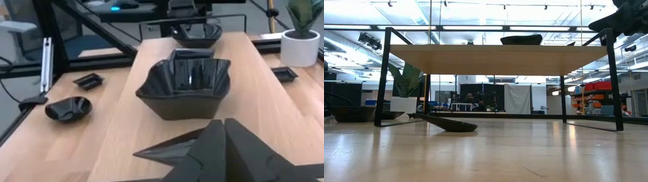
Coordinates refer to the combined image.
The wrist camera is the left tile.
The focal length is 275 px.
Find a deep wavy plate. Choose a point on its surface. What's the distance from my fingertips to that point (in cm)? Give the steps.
Where the fingertips would meet: at (224, 131), depth ≈ 10.9 cm
Deep wavy plate: at (185, 86), depth ≈ 29.3 cm
Forward = object depth - fingertip depth = 29.3 - 10.9 = 18.4 cm
Right of the fingertips ≈ -2.3 cm
Down from the fingertips ≈ -1.6 cm
Distance = √(forward² + right² + down²) = √(18.4² + (-2.3)² + (-1.6)²) = 18.6 cm
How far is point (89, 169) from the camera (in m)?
0.43
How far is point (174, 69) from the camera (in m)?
0.31
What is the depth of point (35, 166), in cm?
44.7
